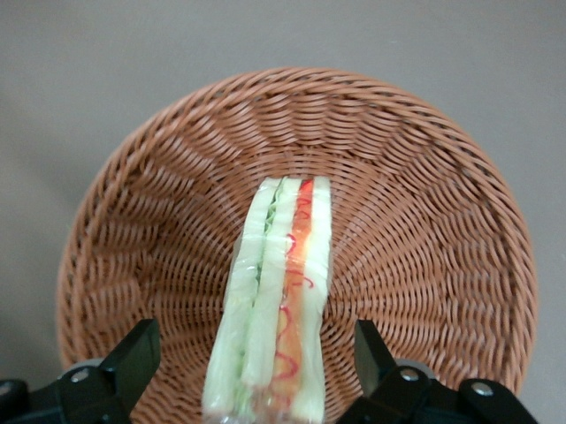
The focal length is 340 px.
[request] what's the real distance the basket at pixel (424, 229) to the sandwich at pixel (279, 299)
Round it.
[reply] 14 centimeters
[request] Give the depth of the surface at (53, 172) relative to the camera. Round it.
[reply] 25 centimeters
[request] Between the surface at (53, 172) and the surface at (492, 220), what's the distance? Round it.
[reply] 30 centimeters
